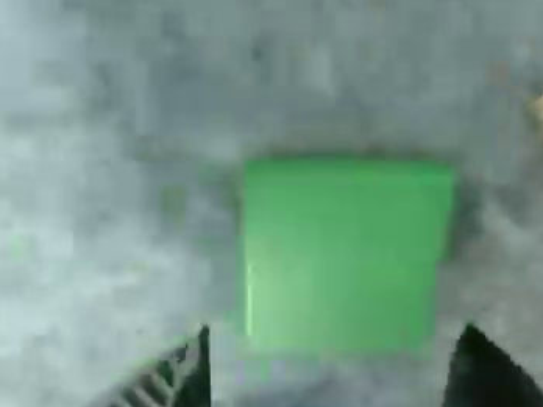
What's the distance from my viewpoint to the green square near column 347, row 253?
about 124 millimeters
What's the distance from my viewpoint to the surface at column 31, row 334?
about 138 millimeters
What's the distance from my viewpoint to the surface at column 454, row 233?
about 129 millimeters
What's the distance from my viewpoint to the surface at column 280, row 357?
about 136 millimeters
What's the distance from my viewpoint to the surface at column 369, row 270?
about 125 millimeters
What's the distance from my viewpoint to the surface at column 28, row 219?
about 130 millimeters
